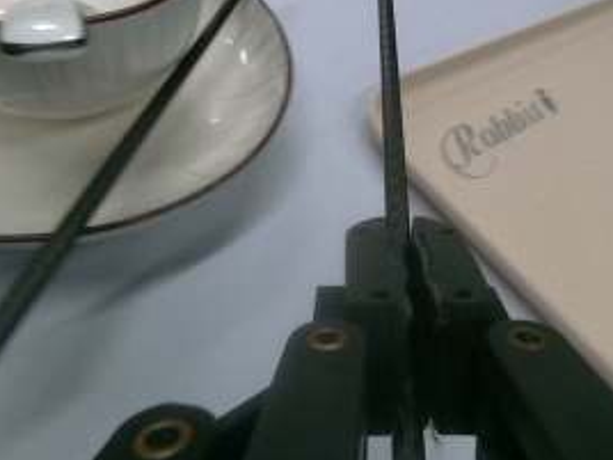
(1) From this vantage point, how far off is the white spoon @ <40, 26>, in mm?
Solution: 121 mm
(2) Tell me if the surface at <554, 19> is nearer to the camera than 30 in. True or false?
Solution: True
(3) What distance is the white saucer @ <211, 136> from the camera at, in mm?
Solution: 216 mm
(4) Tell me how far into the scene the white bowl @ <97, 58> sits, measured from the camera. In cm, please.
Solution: 15.7 cm
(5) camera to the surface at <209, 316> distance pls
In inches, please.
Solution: 7.0 in
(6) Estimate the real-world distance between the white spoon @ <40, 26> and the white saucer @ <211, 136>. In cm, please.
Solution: 9.8 cm
